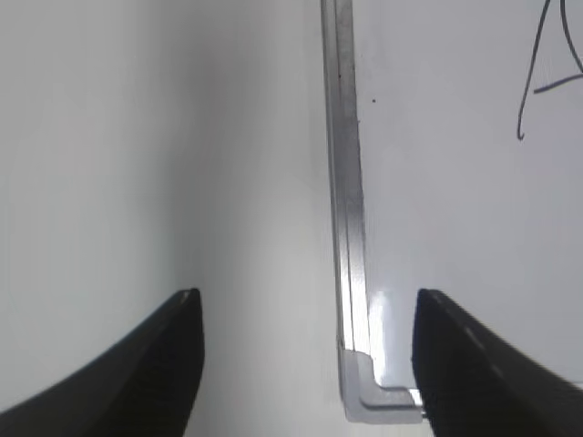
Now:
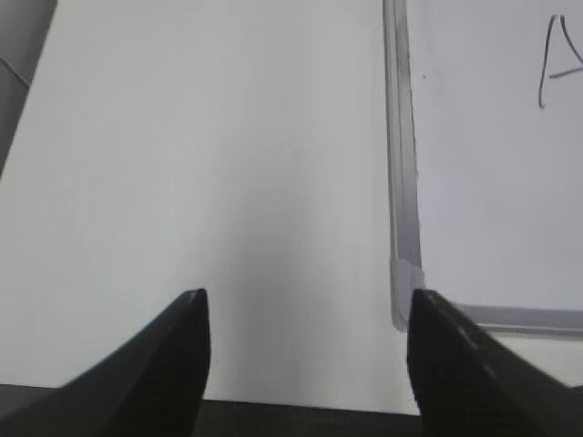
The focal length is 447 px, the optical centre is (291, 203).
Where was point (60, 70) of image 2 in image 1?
out of view
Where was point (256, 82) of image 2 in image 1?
[151, 118]
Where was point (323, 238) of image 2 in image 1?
[261, 329]
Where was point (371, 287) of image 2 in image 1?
[317, 382]
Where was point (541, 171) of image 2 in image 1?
[511, 227]
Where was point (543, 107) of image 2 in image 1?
[521, 138]
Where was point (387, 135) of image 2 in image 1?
[329, 188]
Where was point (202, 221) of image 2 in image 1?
[116, 322]
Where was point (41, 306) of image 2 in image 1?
out of view
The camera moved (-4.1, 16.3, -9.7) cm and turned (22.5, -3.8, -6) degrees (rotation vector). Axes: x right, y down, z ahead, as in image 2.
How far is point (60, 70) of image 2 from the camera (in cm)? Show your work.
Match in image 1: out of view, so can't triangulate
Depth by eye ≈ 42.3 cm
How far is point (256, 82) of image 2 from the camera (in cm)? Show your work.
Match in image 1: (151, 118)
Lens distortion: small
Without the rotation = (151, 118) rotated by (-22.5, 3.8, 6) degrees = (184, 283)
Disparity in y = 283 - 82 = 201 px
Pixels from centre = 283 - 203 = 80 px
Depth = (focal length · move down - pixels from centre · move ahead) / disparity = (447 · 16.3 - 80 · (-9.7)) / 201 = (7286.1 - (-776)) / 201 = 8062.1 / 201 = 40.1 cm
